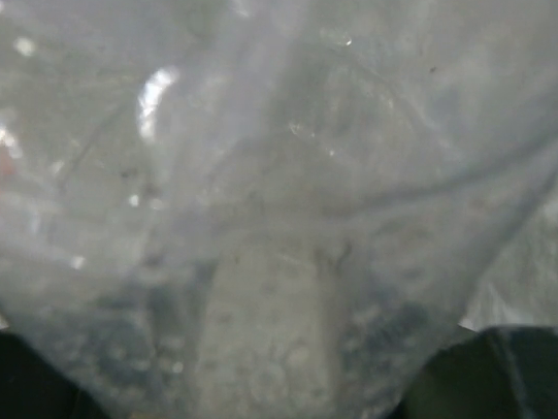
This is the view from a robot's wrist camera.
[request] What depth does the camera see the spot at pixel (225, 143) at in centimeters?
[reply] 31.3 centimeters
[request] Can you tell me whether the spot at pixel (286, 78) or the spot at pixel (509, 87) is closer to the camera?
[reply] the spot at pixel (509, 87)
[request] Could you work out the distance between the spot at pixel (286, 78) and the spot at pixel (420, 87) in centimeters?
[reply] 10.2 centimeters
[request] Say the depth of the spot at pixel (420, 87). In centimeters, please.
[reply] 28.9 centimeters
